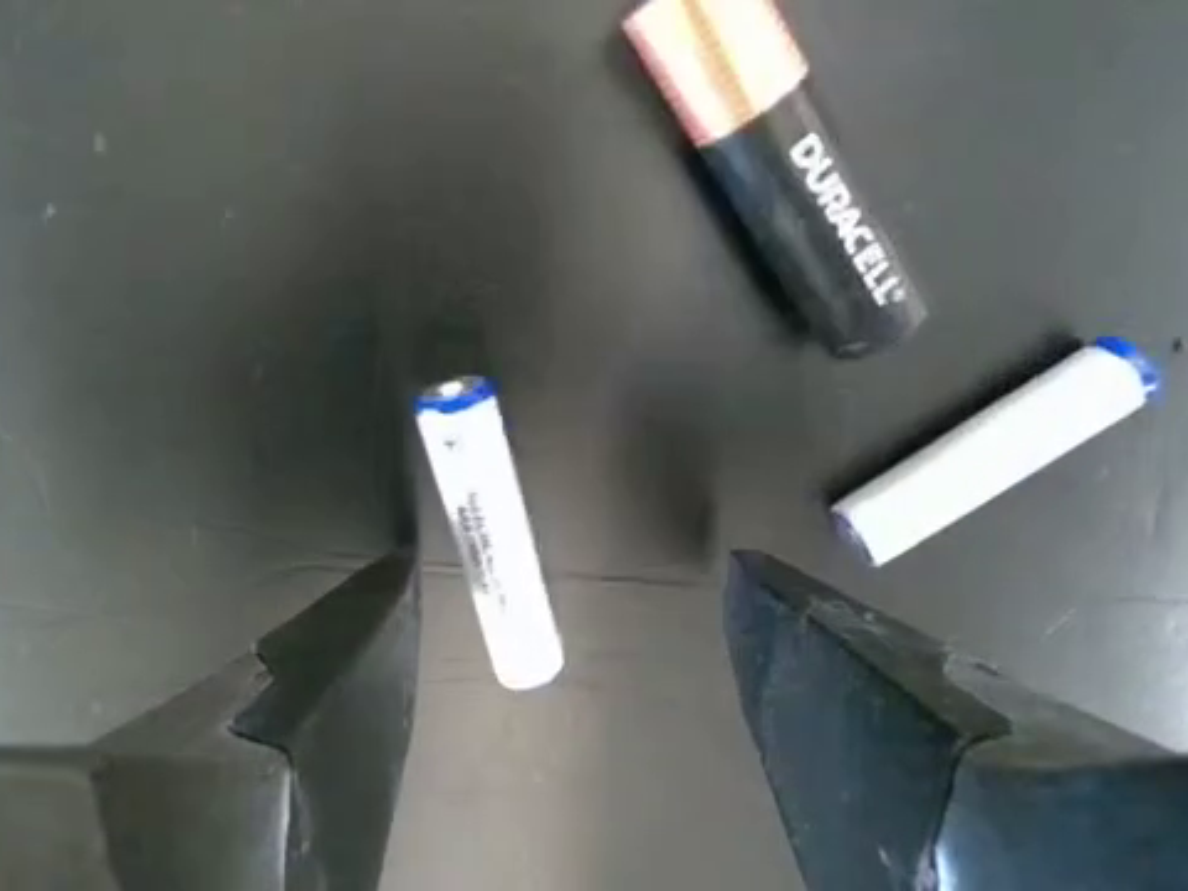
### Need to know how long the white battery is before moving on. Answer in cm. Tell me briefly.
Judging from the image, the white battery is about 4.5 centimetres long.

